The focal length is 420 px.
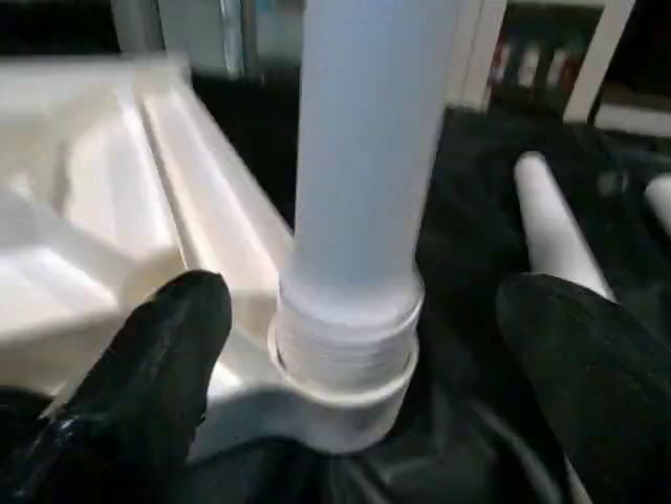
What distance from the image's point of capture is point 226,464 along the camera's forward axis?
4.82 inches

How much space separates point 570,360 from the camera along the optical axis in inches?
3.08

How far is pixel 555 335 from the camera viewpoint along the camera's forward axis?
0.270 feet

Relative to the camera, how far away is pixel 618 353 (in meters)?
0.07

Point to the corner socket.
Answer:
(342,404)

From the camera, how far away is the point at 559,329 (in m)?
0.08

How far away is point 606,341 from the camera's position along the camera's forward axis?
0.07m

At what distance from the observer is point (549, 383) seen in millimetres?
83
